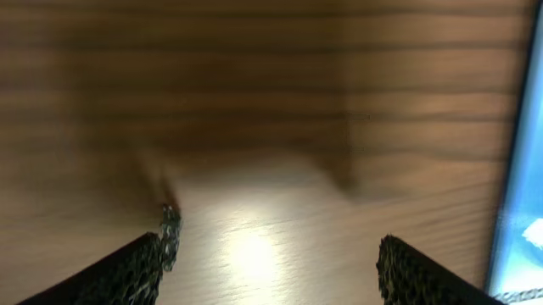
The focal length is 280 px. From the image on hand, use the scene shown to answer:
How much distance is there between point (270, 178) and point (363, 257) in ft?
0.207

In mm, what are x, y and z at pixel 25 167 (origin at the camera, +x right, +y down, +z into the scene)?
(-92, 5, 101)

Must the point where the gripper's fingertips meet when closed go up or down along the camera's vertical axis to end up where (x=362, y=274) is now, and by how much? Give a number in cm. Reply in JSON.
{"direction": "down", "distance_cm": 2.7}

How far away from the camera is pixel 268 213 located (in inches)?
4.71

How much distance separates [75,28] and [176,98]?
0.039m

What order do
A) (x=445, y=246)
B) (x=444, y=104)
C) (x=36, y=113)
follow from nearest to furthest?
(x=36, y=113)
(x=444, y=104)
(x=445, y=246)

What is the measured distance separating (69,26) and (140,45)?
23 mm

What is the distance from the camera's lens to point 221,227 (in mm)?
118

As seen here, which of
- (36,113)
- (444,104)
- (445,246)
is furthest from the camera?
(445,246)

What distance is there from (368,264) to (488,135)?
8.2cm

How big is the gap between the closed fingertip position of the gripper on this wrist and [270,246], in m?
0.030

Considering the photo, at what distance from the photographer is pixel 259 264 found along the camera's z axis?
126 millimetres

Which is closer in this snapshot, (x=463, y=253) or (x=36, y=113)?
(x=36, y=113)

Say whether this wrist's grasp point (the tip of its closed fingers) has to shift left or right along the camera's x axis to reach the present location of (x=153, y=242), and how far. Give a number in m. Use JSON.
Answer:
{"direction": "left", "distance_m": 0.039}

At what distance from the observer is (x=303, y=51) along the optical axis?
4.08 inches

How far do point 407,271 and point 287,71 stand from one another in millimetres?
77

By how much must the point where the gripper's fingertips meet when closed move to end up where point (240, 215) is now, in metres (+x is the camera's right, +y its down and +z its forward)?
(-0.013, -0.007, 0.023)

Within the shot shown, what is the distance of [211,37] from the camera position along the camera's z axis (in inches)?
3.86

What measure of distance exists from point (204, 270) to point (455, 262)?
0.127 metres

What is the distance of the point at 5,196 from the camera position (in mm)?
103

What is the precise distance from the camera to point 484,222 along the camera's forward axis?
138 mm

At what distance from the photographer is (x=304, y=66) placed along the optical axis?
10.5 centimetres

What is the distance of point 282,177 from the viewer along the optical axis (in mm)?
116

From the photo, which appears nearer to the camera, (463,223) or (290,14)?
(290,14)

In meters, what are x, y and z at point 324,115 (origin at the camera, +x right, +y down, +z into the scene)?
(0.020, -0.015, 0.111)

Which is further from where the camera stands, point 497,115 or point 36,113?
point 497,115

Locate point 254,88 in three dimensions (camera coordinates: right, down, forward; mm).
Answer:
(-7, -24, 105)
